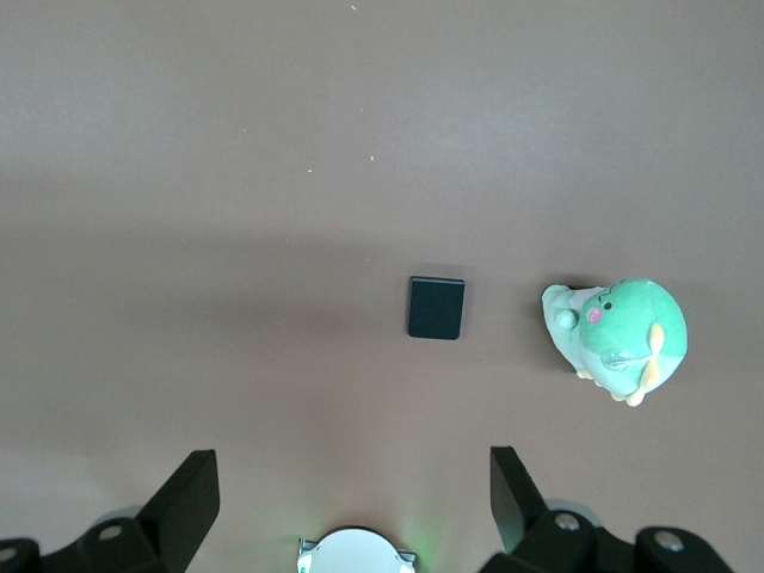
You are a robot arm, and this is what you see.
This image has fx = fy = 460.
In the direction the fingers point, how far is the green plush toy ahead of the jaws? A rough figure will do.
11 in more.
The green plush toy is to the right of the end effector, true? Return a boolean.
true
